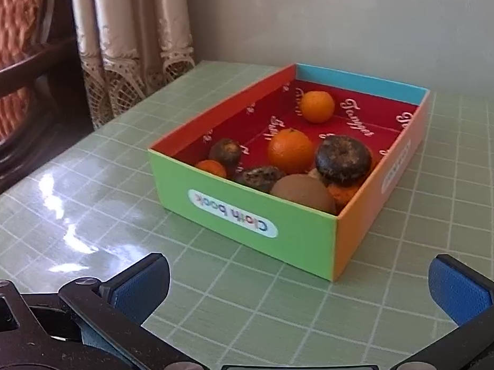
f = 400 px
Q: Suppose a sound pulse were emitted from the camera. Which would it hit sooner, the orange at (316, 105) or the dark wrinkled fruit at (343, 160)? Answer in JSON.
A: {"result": "the dark wrinkled fruit"}
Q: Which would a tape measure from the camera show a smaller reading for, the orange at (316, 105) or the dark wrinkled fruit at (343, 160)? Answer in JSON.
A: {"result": "the dark wrinkled fruit"}
